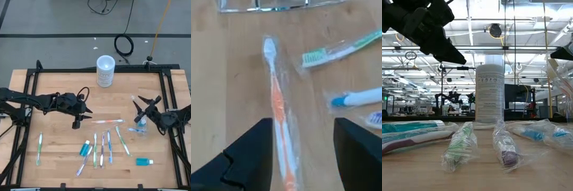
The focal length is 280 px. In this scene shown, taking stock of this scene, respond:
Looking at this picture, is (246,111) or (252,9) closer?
(246,111)

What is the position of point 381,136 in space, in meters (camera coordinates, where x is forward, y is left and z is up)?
(0.261, -0.088, -0.038)

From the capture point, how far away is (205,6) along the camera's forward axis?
37.2 cm

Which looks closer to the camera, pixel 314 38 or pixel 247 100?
pixel 247 100

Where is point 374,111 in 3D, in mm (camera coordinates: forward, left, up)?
(275, -87, -16)

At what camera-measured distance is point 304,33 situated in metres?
0.339

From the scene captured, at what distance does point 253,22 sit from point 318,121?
163mm

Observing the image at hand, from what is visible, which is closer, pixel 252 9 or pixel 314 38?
pixel 314 38

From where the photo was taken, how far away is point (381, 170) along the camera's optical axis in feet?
0.229

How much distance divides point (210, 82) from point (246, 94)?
45 millimetres

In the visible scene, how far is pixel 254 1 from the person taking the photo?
1.234ft

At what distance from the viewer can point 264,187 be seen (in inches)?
3.29

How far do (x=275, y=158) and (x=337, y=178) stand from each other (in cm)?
5.7

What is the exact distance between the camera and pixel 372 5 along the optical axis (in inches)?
14.30

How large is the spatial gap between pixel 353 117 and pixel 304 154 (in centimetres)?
6.1

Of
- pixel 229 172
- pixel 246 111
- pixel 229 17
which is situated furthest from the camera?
pixel 229 17

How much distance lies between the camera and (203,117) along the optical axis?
0.278m

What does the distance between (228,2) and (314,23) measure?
0.125 metres

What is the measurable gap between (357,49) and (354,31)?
0.031 metres

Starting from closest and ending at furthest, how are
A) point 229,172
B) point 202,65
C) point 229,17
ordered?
1. point 229,172
2. point 202,65
3. point 229,17

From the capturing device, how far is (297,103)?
283 mm

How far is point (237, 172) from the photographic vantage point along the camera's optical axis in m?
0.065

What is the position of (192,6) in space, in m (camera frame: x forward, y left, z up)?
(0.374, 0.133, 0.125)
